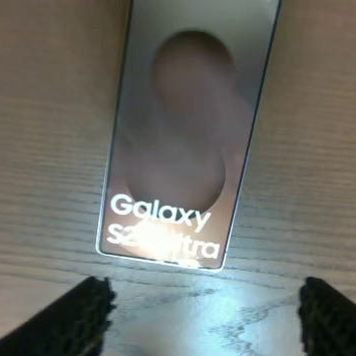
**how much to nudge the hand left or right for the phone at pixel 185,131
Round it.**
Left 1 centimeter

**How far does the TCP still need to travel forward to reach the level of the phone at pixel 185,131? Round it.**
About 11 centimeters

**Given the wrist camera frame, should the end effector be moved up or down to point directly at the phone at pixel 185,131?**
Up

